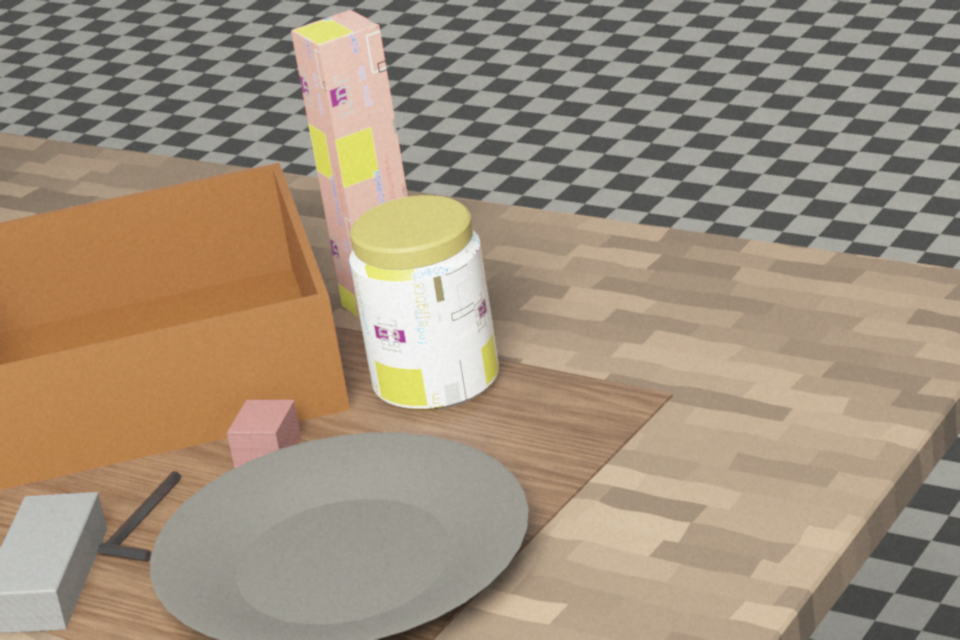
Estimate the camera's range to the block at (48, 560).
approximately 1.40 m
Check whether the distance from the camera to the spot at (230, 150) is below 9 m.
yes
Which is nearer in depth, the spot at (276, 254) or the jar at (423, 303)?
the jar at (423, 303)
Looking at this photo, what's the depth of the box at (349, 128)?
approximately 1.59 m
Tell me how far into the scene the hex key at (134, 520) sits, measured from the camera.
approximately 1.46 m
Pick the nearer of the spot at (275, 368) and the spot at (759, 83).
the spot at (275, 368)
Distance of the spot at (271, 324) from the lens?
approximately 1.52 m
